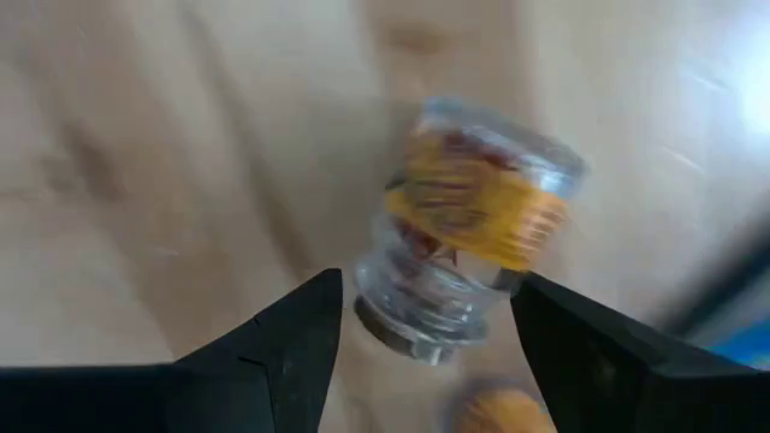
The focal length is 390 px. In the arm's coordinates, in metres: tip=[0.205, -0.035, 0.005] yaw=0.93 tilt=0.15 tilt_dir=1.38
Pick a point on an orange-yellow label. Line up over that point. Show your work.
Orange-yellow label: at (466, 199)
Going straight down, the gripper lands at: (430, 285)
Gap right in the picture ~ 0.005 m
Gap up in the picture ~ 0.027 m
Picture right, in the arm's axes = (cos(yaw), sin(yaw)) = (cos(0.93), sin(0.93)) = (0.598, 0.802)
Picture up, in the arm's axes = (-sin(yaw), cos(yaw)) = (-0.802, 0.598)
Move = gap right * picture right + gap up * picture up = 0.005 * (0.598, 0.802) + 0.027 * (-0.802, 0.598) = (-0.019, 0.020) m
New position = tip + move = (0.205, -0.035) + (-0.019, 0.020) = (0.186, -0.015) m
Distance to move = sqrt((-0.019)**2 + 0.020**2) = 0.028 m
Already lined up (within 0.02 m)? 0.028 >= 0.02, so no
